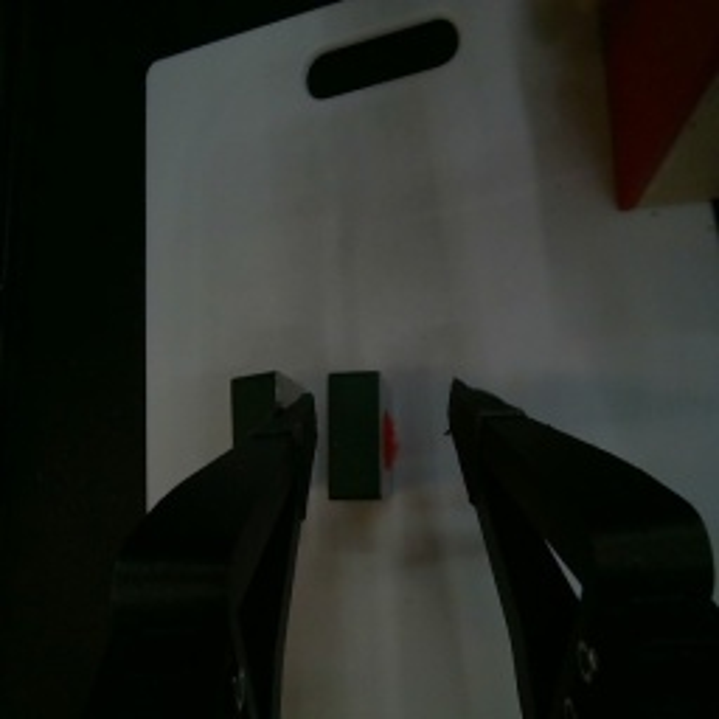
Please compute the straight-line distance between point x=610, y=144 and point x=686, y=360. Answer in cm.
7.9 cm.
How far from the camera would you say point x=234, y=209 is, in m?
0.234 m.
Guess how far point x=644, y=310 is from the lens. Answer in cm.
18.7 cm.
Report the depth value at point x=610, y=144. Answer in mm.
198 mm.
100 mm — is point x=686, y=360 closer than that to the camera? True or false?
False.
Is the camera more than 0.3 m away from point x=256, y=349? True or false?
False.
